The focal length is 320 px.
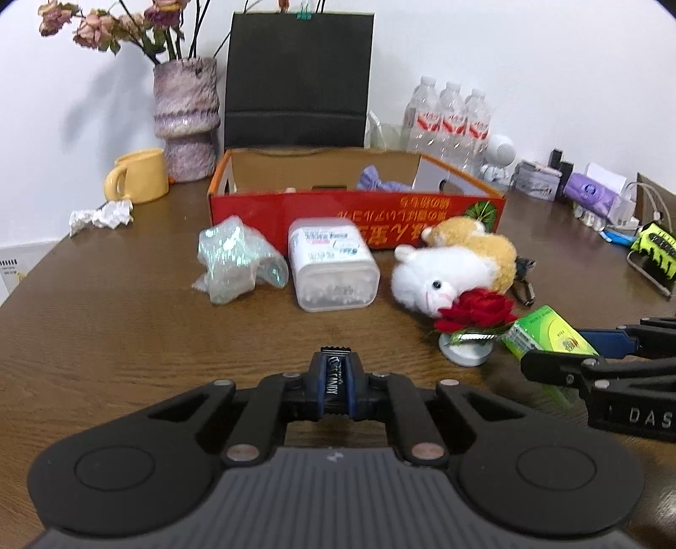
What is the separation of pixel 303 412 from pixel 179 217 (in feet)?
1.26

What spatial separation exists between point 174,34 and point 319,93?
0.981 ft

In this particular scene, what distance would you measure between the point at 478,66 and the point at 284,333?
726mm

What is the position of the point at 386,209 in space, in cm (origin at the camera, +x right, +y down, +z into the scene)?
(4.9, -7.2, 30.1)

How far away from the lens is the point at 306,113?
49.6 centimetres

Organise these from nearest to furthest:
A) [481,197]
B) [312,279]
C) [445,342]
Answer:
1. [445,342]
2. [312,279]
3. [481,197]

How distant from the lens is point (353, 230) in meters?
0.28

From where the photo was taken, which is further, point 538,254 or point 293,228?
point 538,254

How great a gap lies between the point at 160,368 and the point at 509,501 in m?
0.21

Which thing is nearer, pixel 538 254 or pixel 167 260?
pixel 167 260

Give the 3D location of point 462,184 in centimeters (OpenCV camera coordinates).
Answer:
(18.0, -14.0, 41.0)

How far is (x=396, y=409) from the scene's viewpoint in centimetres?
7.9

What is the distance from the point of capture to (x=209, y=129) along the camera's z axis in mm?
498

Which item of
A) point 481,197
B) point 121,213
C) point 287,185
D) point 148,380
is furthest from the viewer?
point 287,185

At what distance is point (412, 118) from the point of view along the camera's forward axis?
582 mm

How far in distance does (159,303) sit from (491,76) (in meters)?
0.79

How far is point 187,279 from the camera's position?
10.72 inches

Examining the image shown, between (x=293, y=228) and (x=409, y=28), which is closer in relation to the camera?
(x=293, y=228)

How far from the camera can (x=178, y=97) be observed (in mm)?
431

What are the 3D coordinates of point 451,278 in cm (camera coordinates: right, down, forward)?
(8.7, -0.3, 22.7)

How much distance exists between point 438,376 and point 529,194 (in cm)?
68.7

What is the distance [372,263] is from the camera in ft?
0.79

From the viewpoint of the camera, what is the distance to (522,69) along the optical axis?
545mm
